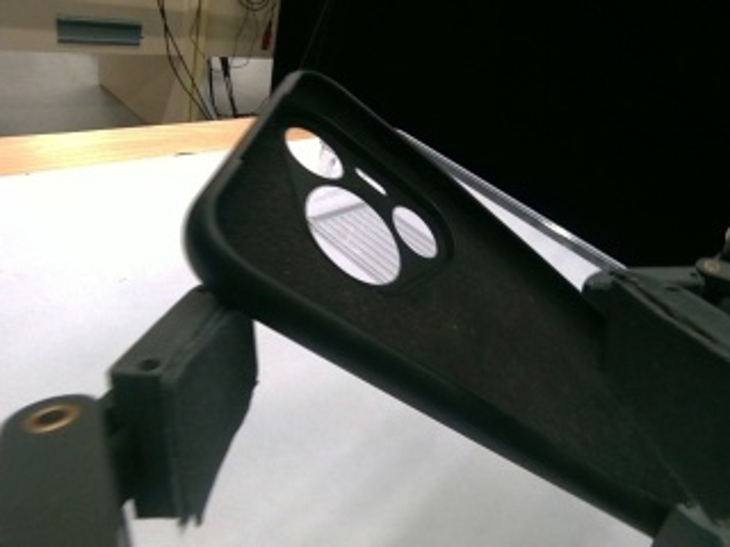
the spot at (169, 422) camera distance = 6.4 centimetres
the spot at (683, 352) distance from lens = 7.3 centimetres
dist the spot at (302, 427) to the spot at (354, 169) = 16.2 centimetres
the spot at (354, 169) distance to camera = 14.2 centimetres
camera depth of the spot at (655, 386) = 7.9 centimetres
the spot at (169, 422) / the spot at (683, 352) distance = 7.4 centimetres
the spot at (302, 427) camera range = 25.8 centimetres
the spot at (261, 33) distance to camera = 163.2 centimetres
